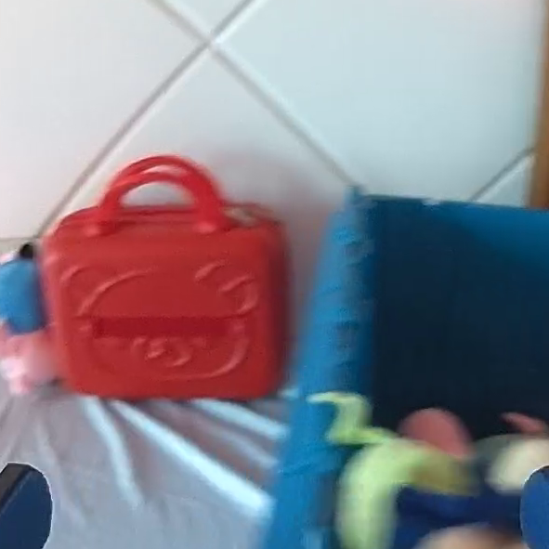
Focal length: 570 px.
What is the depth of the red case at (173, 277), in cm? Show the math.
Actual size ~ 28.4 cm
Endpoints: (43, 277), (287, 277)
Size in pixels = 287 - 43 = 244 px
Distance from the camera = focal length * actual size / size in pixels = 570 * 28.4 / 244 = 66.3 cm
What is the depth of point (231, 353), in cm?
66.2
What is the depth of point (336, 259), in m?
0.406
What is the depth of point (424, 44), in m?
0.675
